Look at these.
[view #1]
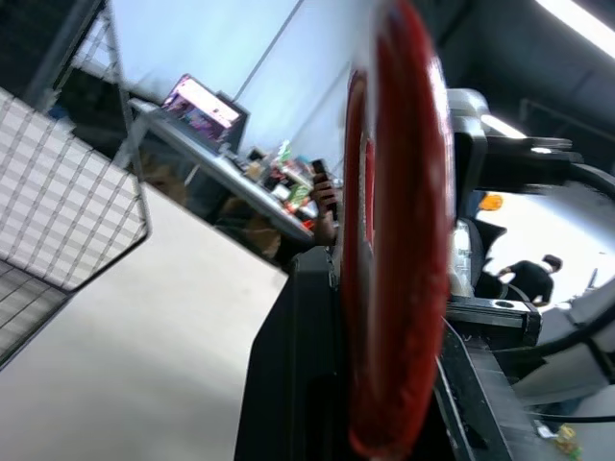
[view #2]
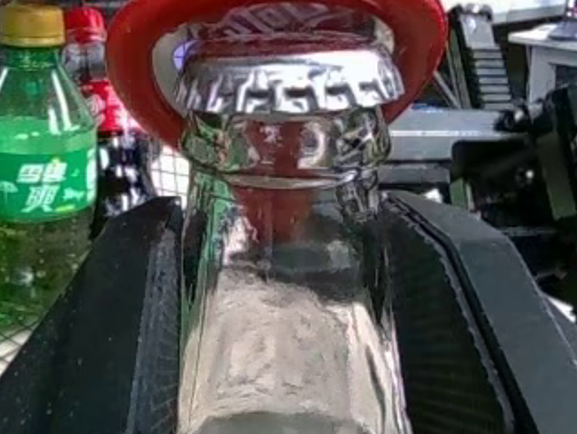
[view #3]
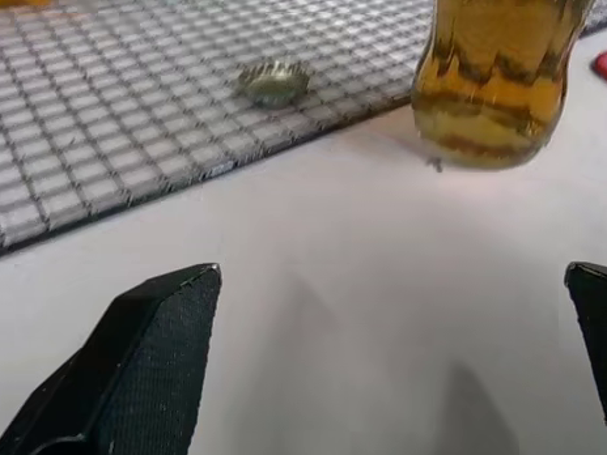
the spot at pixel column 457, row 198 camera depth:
16.3 cm
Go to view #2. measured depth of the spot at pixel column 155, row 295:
8.7 cm
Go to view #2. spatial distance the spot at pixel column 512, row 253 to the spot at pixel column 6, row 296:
32.8 cm
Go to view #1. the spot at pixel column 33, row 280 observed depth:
26.1 cm
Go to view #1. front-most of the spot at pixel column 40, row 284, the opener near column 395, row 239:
The opener near column 395, row 239
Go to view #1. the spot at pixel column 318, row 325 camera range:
6.5 cm
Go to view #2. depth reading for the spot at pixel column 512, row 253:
8.4 cm
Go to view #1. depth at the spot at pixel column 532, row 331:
12.4 cm
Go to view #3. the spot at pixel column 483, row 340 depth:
12.2 cm
